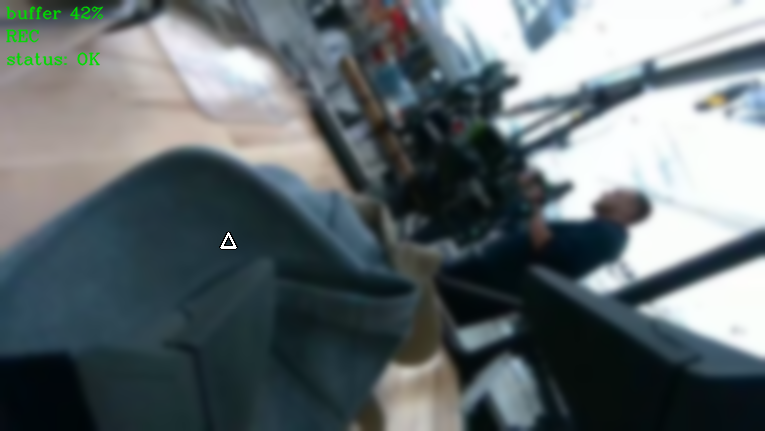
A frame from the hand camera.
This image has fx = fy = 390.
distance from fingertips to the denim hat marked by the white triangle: 0.163 m
